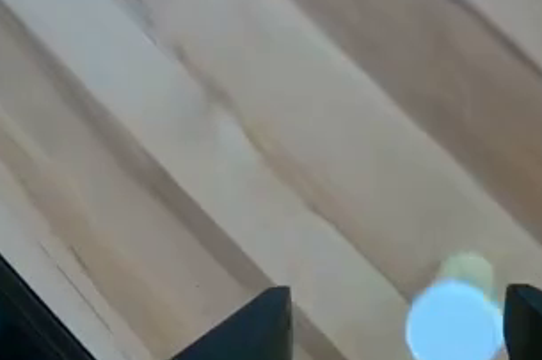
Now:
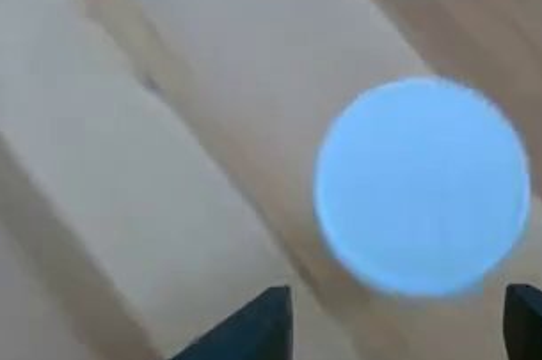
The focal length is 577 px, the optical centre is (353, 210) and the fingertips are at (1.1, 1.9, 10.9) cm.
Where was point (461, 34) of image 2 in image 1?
[496, 158]
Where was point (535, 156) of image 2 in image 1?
out of view
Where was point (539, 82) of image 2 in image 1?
out of view
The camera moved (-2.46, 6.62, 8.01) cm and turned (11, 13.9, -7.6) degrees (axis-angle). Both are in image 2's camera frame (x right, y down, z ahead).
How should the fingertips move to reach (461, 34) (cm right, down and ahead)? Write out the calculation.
In image 1: (496, 158)
Lens distortion: small
Corrected for the turn = (496, 158) rotated by (-11, -13.9, 7.6) degrees = (352, 279)
Disparity in y = 279 − 34 = 245 px
Pixels from centre = 279 − 210 = 69 px
Depth = (focal length × move down − pixels from centre × move ahead) / disparity = (577 × 6.62 − 69 × 8.01) / 245 = (3819.74 − 552.69) / 245 = 3267.05 / 245 = 13.3 cm
Right of the camera = (x − centre x) × depth / focal length = (461 − 353) × 13.3 / 577 = 2.5 cm
Down from the camera = (y − centre y) × depth / focal length = (34 − 210) × 13.3 / 577 = -4.1 cm
Offset = (right, down, depth) − fingertips = (2.5, -4.1, 13.3) − (1.1, 1.9, 10.9) = (1.4, -6.0, 2.4) cm
Between the fingers? no
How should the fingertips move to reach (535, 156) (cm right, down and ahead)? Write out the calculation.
In image 1: out of view, so can't triangulate
Depth by eye ≈ 12.9 cm
Right of the camera = (x − centre x) × depth / focal length = (535 − 353) × 12.9 / 577 = 4.1 cm
Down from the camera = (y − centre y) × depth / focal length = (156 − 210) × 12.9 / 577 = -1.2 cm
Offset = (right, down, depth) − fingertips = (4.1, -1.2, 12.9) − (1.1, 1.9, 10.9) = (3.0, -3.1, 2.0) cm
Between the fingers? no
